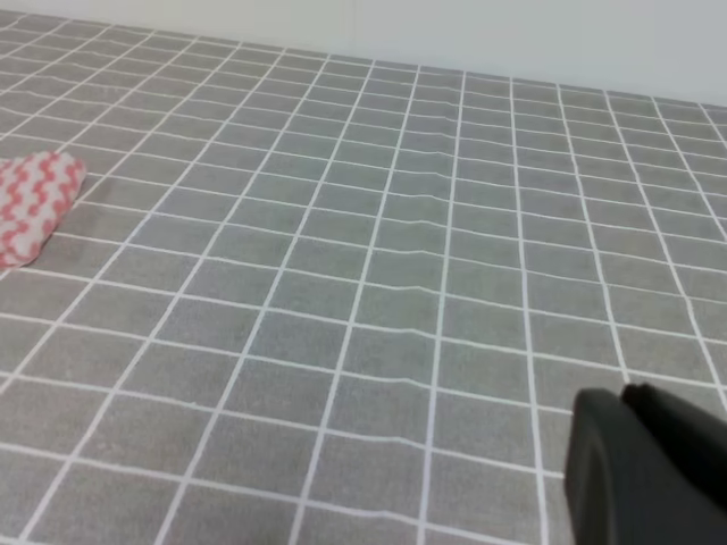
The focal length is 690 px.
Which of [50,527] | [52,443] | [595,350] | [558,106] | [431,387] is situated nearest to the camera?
[50,527]

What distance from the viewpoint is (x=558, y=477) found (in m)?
0.29

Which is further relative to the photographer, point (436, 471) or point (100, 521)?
point (436, 471)

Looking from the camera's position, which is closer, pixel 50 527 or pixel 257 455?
pixel 50 527

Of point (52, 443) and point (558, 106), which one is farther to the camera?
point (558, 106)

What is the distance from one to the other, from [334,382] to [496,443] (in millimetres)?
78

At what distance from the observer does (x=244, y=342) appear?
0.34 metres

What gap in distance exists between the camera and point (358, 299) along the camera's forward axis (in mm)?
376

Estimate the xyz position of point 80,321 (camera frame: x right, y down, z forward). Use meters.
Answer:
(-0.134, 0.014, 0.343)

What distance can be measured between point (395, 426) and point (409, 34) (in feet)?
1.62

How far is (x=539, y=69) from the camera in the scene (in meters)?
0.68

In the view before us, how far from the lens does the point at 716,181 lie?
53.7 centimetres

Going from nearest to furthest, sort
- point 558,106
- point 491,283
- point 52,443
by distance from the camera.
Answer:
point 52,443 < point 491,283 < point 558,106

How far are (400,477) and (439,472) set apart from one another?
1.6 centimetres

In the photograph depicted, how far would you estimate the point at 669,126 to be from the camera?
2.042 feet

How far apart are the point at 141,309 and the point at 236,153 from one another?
19.0 cm

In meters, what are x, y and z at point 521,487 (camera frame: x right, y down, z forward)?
(0.069, 0.079, 0.282)

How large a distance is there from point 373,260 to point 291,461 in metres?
0.16

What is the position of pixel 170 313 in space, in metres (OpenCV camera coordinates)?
(-0.092, 0.011, 0.353)

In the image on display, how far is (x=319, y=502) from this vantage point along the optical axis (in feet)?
0.88

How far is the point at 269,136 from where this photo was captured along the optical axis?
0.54m

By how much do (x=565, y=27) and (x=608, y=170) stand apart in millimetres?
195

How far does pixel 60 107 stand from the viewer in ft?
1.79
